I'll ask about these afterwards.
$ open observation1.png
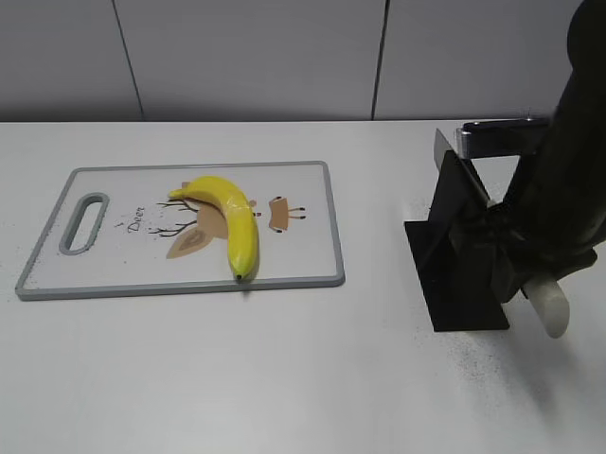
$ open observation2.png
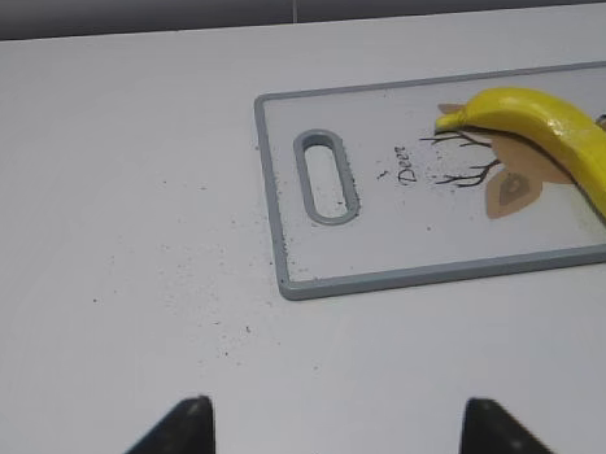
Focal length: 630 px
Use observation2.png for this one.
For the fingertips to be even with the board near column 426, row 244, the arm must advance 329 mm.
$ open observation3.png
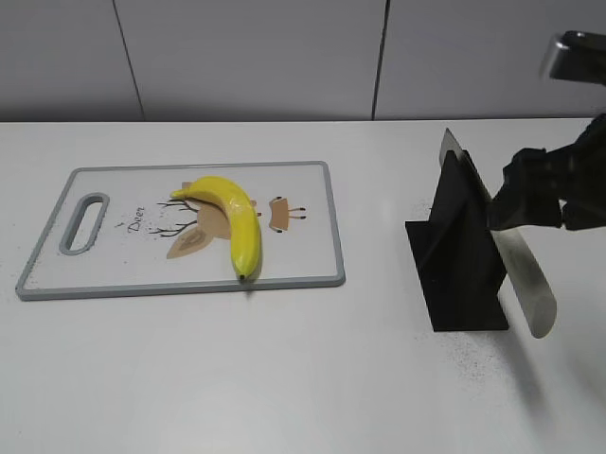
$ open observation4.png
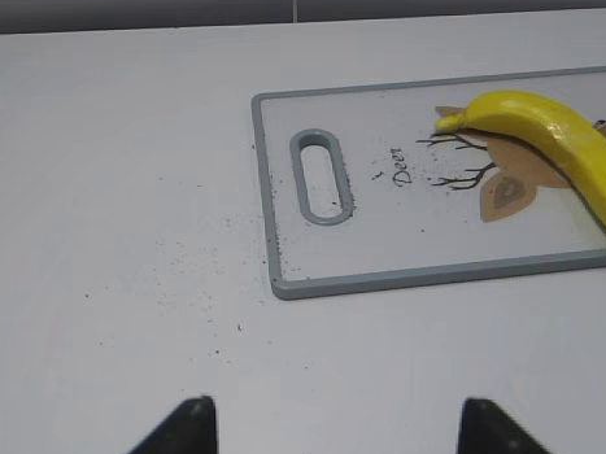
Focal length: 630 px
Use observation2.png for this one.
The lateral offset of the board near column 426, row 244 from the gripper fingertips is 67 mm to the right.
